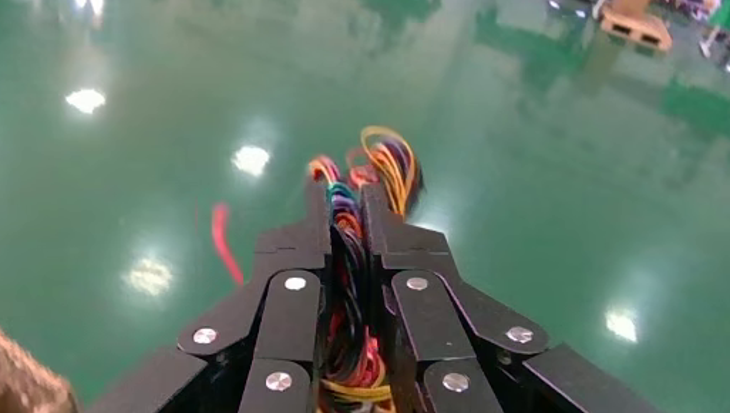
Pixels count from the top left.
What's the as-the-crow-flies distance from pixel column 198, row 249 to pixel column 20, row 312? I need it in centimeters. 56.6 centimeters.
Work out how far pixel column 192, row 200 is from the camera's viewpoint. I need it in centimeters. 216.6 centimeters.
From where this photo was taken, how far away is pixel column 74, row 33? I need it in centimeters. 292.1 centimeters.
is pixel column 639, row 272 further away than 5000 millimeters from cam No.
